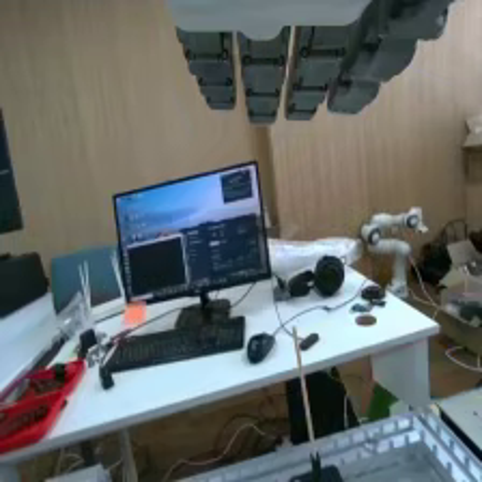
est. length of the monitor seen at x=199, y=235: 0.529 m.
